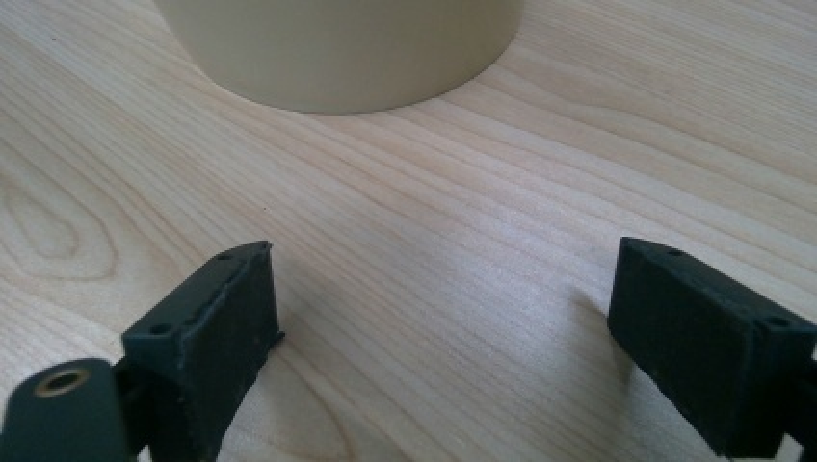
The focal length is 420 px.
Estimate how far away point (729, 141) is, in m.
0.129
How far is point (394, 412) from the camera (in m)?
0.092
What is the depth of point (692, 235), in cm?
11.4
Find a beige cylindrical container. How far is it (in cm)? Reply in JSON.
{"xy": [336, 56], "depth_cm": 11.5}
